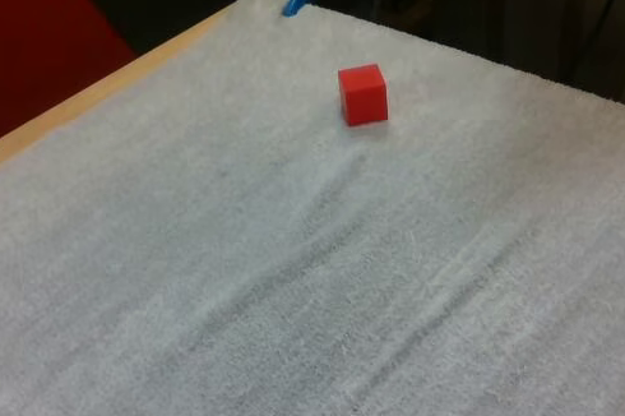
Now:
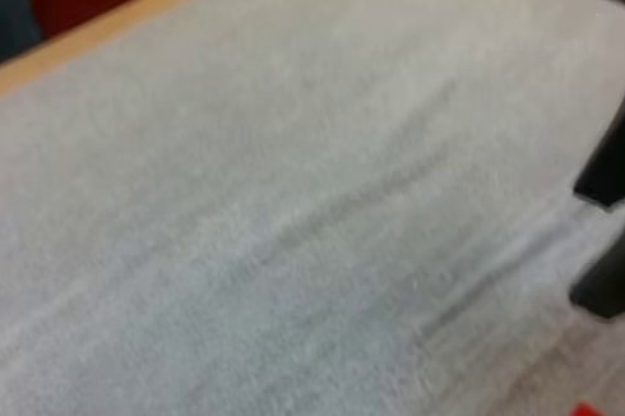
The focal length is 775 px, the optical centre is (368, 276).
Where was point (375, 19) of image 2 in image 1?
[281, 105]
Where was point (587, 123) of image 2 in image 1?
[491, 178]
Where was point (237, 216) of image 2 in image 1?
[161, 307]
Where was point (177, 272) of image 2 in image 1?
[103, 371]
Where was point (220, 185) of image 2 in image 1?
[141, 279]
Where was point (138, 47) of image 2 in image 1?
[49, 157]
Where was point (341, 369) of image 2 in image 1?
out of view
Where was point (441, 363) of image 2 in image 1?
out of view
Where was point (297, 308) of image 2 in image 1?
[229, 390]
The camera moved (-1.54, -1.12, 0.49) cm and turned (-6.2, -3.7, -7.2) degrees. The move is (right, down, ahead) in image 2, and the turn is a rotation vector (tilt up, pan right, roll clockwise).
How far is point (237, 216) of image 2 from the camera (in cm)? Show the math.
Match in image 1: (161, 307)
Lens distortion: small
Corrected for the turn = (161, 307) rotated by (6.2, 3.7, 7.2) degrees = (216, 201)
Parallax in x = 216 - 237 = -21 px
Pixels from centre = 216 - 368 = -152 px
Depth = (focal length * move right - pixels from centre * move ahead) / parallax = (775 * (-1.54) - (-152) * 0.49) / (-21) = (-1193.5 - (-74.48)) / (-21) = -1119.02 / (-21) = 53.3 cm
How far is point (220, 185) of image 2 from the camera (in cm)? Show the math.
Match in image 1: (141, 279)
Lens distortion: small
Corrected for the turn = (141, 279) rotated by (6.2, 3.7, 7.2) degrees = (200, 170)
Parallax in x = 200 - 220 = -20 px
Pixels from centre = 200 - 368 = -168 px
Depth = (focal length * move right - pixels from centre * move ahead) / parallax = (775 * (-1.54) - (-168) * 0.49) / (-20) = (-1193.5 - (-82.32)) / (-20) = -1111.18 / (-20) = 55.6 cm
